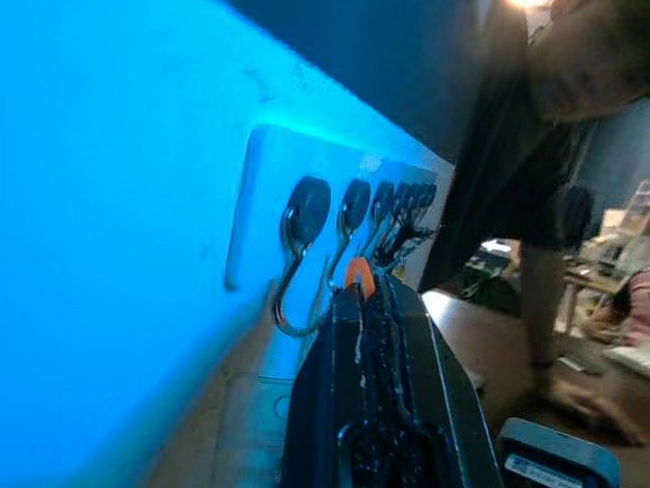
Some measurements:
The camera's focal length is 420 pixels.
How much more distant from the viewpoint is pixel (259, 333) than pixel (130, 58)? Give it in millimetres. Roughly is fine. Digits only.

57

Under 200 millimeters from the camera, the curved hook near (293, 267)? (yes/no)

Yes

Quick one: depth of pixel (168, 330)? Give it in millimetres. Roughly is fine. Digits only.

81

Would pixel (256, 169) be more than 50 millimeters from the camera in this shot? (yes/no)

Yes

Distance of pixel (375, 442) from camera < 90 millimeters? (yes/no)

Yes

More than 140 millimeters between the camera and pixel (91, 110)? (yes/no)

No

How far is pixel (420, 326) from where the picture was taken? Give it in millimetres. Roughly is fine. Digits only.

82

